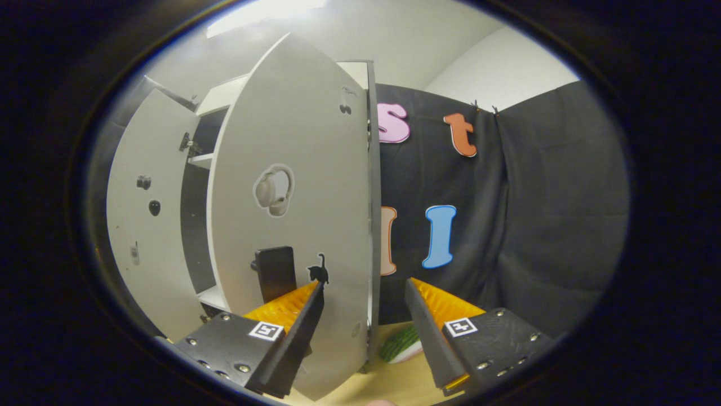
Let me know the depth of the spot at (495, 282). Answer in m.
About 0.761 m.
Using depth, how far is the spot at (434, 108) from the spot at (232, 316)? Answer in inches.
About 41.5 in.
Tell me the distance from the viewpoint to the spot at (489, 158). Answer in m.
About 0.779 m.
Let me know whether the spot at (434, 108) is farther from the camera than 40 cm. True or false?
True.
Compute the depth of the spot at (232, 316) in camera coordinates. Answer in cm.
About 6.4 cm.
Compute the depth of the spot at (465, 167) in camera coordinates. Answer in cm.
About 76.3 cm.
